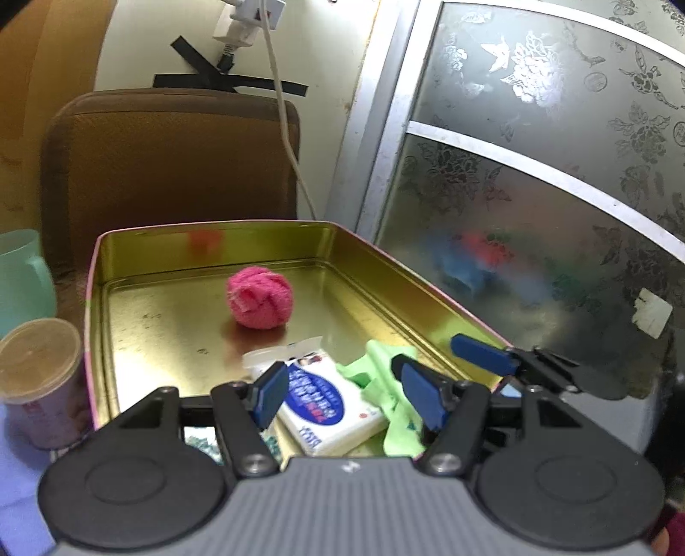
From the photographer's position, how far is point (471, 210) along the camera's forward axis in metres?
0.443

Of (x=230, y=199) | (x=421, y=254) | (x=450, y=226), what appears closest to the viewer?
(x=230, y=199)

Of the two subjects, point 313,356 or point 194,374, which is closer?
point 194,374

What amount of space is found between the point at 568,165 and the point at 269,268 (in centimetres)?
42.1

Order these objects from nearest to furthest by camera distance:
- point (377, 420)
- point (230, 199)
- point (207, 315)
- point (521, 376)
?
point (521, 376) < point (377, 420) < point (207, 315) < point (230, 199)

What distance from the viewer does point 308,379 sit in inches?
9.19

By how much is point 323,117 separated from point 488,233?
0.318m

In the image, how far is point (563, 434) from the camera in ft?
0.198

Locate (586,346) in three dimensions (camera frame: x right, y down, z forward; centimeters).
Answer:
(33.7, 7.7, 36.0)

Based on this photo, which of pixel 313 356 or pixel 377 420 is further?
pixel 313 356

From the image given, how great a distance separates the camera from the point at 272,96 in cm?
37.5

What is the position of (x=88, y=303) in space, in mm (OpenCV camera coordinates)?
(-173, 7, 158)

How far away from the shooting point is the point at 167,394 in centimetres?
8.4

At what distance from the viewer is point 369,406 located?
223mm

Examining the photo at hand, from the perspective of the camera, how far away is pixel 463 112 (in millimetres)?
408

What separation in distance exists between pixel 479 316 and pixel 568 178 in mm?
255

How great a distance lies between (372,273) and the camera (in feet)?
1.261

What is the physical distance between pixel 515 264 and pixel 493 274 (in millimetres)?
39

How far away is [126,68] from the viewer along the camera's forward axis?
22.0cm

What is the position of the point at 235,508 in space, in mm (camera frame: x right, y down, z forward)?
(-21, 39, 46)

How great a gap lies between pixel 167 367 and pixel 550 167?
488 millimetres

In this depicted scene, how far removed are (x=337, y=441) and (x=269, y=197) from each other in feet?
1.168

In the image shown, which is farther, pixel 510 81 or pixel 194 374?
pixel 510 81
